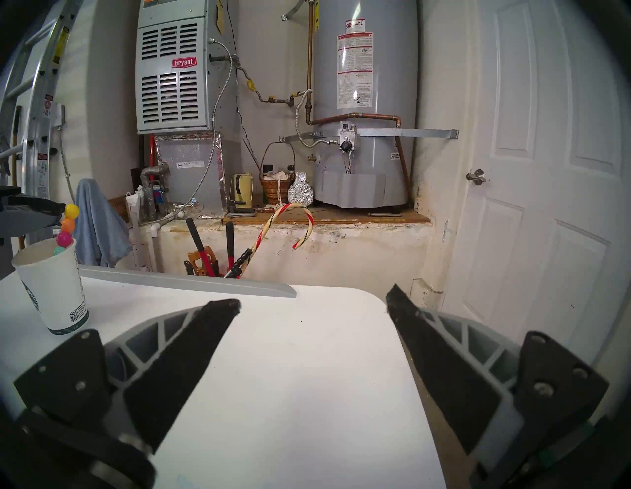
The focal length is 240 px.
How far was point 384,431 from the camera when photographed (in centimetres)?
14.8

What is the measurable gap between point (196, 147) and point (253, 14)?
1.17 meters

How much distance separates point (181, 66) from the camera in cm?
93.0

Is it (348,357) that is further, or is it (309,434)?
(348,357)

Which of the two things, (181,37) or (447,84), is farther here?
(447,84)

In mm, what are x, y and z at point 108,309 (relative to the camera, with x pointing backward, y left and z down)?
(-256, 247, 86)

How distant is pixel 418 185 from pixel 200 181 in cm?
127.6

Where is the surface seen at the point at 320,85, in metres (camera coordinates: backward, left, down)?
(-1.271, -0.053, -0.858)

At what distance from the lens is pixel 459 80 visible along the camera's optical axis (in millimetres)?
976

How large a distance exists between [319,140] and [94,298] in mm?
1275

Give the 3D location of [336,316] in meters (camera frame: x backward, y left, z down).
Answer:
(-0.268, -0.029, 0.087)

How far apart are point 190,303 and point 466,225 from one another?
1.20 meters

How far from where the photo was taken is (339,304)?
28.9cm

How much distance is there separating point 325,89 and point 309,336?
137.0 cm

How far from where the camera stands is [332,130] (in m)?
1.26

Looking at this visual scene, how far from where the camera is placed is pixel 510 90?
740 millimetres

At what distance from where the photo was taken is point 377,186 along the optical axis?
1264 millimetres

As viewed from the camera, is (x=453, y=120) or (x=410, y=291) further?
(x=410, y=291)

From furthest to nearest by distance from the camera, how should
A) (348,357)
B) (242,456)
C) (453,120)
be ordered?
(453,120)
(348,357)
(242,456)

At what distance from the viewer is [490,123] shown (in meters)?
0.88

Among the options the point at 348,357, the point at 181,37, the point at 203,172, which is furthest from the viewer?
the point at 203,172

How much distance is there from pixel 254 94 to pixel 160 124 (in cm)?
85.3

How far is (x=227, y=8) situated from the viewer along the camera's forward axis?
1.10 metres
